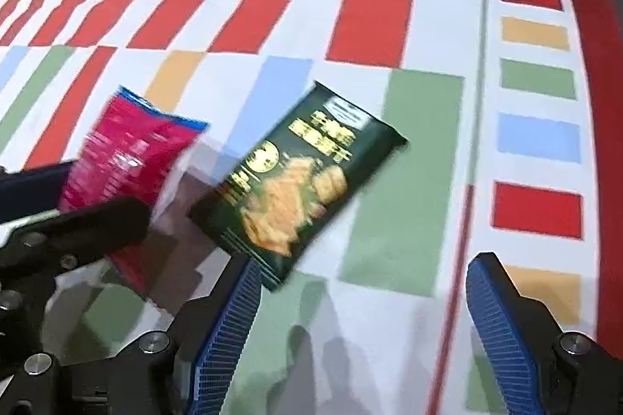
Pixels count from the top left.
### If the column index for the pink packet at (129, 154) were accidentally copied from the dark green biscuit packet at (293, 182), would it be too large or too small, with columns numbered left to right?
too large

### If the pink packet at (129, 154) and the dark green biscuit packet at (293, 182) were swept rightward together in the camera's view, which of the pink packet at (129, 154) or the dark green biscuit packet at (293, 182) would be at the back, liable to be bumped from behind?
the pink packet

